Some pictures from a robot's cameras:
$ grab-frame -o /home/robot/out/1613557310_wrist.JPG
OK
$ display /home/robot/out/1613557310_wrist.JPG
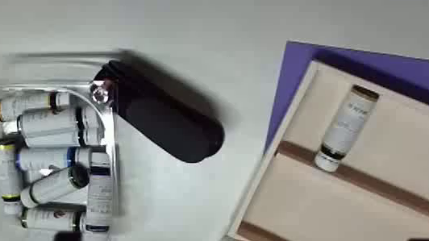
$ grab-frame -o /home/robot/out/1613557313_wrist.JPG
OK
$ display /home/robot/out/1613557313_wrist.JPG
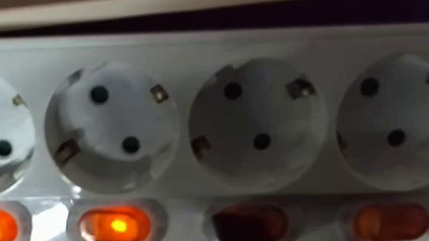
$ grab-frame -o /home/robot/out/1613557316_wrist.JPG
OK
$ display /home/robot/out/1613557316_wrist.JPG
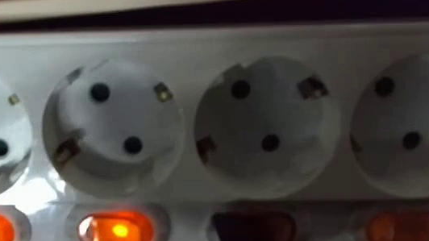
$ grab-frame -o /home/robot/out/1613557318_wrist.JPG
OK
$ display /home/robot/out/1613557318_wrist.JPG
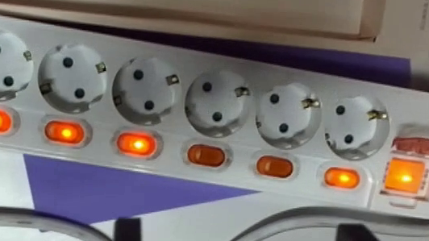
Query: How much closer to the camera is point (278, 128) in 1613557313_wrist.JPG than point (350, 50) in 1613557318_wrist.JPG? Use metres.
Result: 0.201 metres
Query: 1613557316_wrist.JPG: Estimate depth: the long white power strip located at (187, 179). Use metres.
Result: 0.170 metres
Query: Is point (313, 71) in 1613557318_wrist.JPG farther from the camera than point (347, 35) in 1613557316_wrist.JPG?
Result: Yes
